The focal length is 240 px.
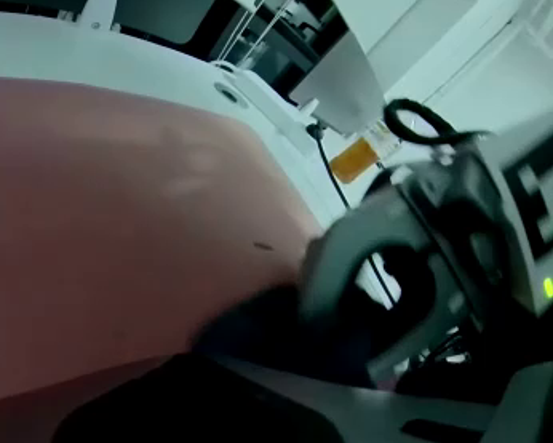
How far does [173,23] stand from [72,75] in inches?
9.30

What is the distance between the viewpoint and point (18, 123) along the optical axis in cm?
8.3

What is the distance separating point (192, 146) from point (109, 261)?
13.9 cm

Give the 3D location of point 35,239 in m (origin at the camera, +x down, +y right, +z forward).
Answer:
(0.006, -0.100, 0.068)

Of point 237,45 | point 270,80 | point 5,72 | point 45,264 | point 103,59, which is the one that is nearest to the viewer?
point 45,264

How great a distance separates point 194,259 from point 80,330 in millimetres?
74

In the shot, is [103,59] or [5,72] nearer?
[5,72]

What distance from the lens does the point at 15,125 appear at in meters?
0.081

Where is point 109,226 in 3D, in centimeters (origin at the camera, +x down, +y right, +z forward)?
(0.1, -8.3, 10.1)

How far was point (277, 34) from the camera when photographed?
85.6cm

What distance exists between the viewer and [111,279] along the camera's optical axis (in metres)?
0.088

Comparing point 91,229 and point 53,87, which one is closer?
point 91,229

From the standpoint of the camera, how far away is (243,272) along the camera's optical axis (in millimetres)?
158

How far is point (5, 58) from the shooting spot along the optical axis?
0.094 m

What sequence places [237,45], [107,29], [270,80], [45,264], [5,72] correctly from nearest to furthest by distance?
[45,264] < [5,72] < [107,29] < [237,45] < [270,80]

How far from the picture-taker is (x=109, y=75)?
0.582 feet

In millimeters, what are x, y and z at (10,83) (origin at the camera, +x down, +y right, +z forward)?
(-106, -171, 88)

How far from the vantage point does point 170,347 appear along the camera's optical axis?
0.305 feet

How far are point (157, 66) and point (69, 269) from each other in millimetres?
301

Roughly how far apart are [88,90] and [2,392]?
213 mm

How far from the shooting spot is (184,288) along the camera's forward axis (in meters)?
0.117

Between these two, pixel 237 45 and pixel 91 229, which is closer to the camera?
pixel 91 229

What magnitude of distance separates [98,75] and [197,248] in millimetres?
194
